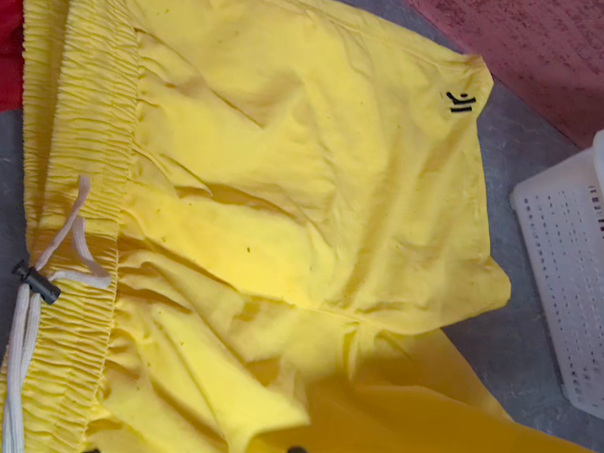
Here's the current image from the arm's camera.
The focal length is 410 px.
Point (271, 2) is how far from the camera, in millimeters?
367 millimeters from the camera.
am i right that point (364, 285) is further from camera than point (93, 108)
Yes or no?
Yes
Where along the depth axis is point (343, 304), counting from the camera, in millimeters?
I'd say 377 millimeters.
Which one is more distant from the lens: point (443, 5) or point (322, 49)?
Point (443, 5), it's more distant.
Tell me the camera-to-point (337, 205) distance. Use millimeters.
The depth is 400 millimeters.
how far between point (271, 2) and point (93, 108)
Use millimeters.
It comes to 211 millimeters.
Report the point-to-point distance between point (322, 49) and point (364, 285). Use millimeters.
The distance is about 208 millimeters.
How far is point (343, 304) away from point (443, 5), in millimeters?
That's roughly 403 millimeters.
